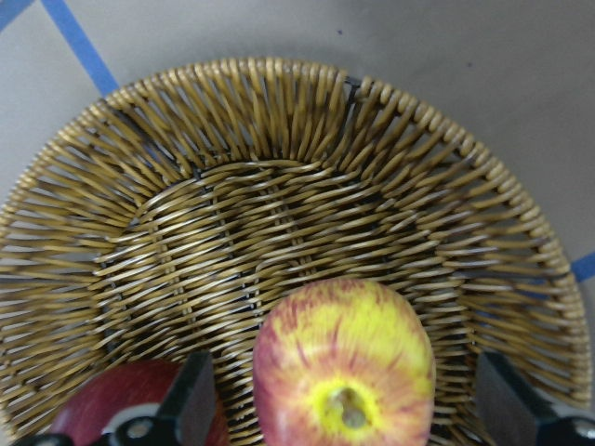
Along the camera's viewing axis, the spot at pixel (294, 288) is 20.2 centimeters out.
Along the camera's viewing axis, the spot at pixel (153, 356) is 21.6 centimeters out.
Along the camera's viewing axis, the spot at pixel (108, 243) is 20.6 centimeters out.
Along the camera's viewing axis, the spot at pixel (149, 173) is 18.9 centimeters out.
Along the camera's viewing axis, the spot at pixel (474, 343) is 19.2 centimeters out.
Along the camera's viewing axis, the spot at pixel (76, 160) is 17.1 centimeters out.
